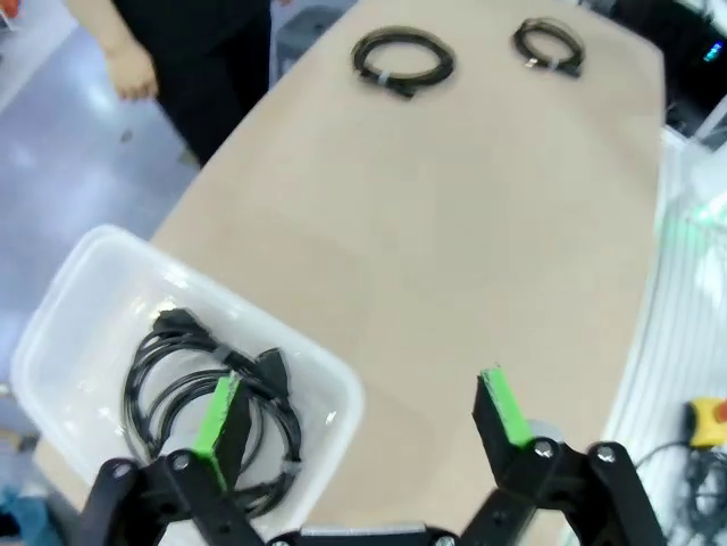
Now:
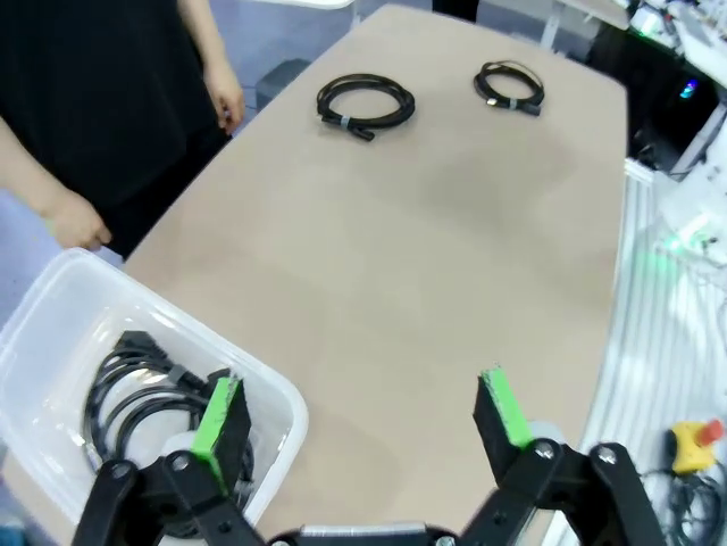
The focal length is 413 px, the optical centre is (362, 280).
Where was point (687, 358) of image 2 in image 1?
[710, 332]
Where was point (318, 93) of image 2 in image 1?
[354, 46]
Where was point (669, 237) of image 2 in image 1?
[698, 207]
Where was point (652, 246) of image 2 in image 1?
[682, 216]
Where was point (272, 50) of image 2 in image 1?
out of view
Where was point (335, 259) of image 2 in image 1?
[379, 227]
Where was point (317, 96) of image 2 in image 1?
[353, 49]
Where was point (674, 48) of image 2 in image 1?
[702, 7]
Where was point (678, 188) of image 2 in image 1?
[710, 158]
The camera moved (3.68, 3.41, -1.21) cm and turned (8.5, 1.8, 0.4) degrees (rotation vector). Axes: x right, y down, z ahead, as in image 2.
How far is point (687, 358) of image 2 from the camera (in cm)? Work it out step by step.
Same point in image 1: (710, 332)
Lens distortion: too large to triangulate
Depth by eye ≈ 58.2 cm
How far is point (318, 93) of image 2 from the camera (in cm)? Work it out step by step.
Same point in image 1: (354, 46)
Lens distortion: too large to triangulate
Depth by eye ≈ 62.6 cm
